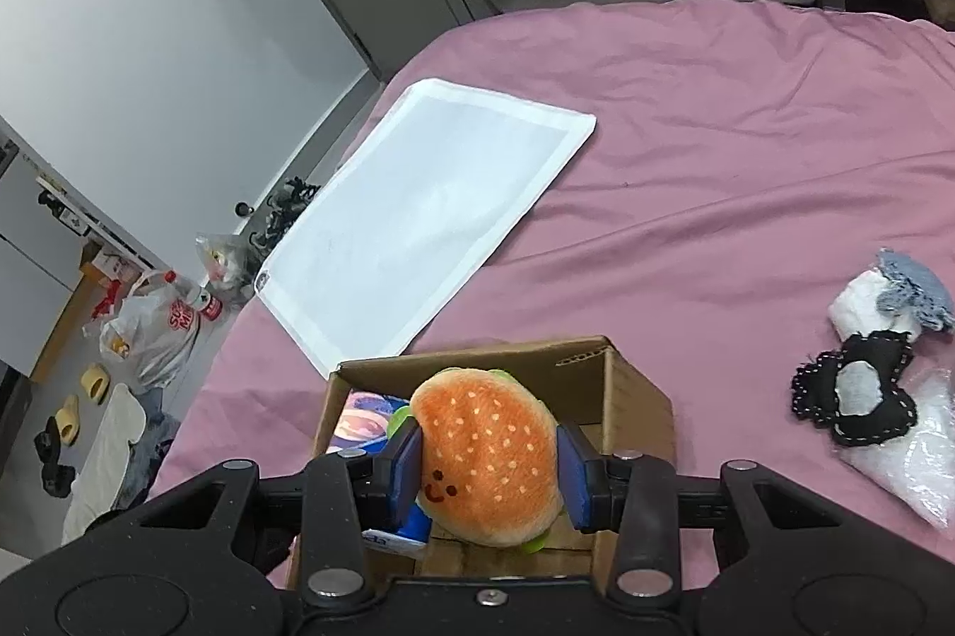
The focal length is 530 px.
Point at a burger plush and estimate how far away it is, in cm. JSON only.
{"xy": [488, 460], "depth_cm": 12.6}
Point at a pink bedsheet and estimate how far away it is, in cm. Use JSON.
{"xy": [760, 135], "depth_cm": 34.6}
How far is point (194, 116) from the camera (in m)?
1.204
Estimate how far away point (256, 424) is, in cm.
41.8
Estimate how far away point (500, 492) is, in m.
0.124
